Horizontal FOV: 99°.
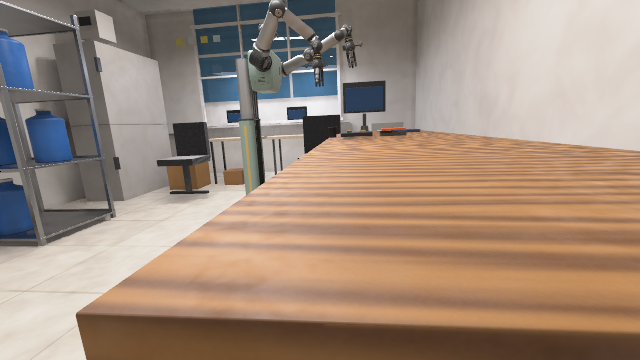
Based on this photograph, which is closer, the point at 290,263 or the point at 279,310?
the point at 279,310

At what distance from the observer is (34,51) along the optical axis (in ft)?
10.830

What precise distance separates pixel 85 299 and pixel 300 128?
416.9 centimetres

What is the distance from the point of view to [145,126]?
4013 mm

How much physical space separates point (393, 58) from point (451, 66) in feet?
6.089

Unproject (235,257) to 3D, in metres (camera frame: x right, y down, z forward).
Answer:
(-0.076, 0.070, 0.248)

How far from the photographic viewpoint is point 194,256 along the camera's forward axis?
253mm

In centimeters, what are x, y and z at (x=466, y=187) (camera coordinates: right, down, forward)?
(24.4, 1.3, 46.0)

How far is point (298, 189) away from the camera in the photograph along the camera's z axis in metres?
0.501

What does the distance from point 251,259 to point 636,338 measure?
24.6 cm

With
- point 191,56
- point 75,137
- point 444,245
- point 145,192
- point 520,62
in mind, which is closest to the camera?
point 444,245

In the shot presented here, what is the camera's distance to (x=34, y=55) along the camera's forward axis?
10.827ft

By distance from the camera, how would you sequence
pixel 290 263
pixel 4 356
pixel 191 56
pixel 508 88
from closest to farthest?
pixel 290 263 → pixel 4 356 → pixel 508 88 → pixel 191 56

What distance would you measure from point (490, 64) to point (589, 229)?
2.527 meters

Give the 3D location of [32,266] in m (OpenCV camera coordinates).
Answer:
(-1.970, 0.593, 1.890)

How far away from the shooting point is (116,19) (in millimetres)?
4482

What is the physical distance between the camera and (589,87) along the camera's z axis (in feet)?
4.428

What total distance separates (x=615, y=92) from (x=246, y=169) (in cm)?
213.6

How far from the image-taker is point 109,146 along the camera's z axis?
3478mm

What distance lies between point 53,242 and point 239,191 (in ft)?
6.360

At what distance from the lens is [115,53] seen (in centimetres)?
352.4

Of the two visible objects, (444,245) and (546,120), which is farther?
(546,120)

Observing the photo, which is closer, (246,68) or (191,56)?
(246,68)
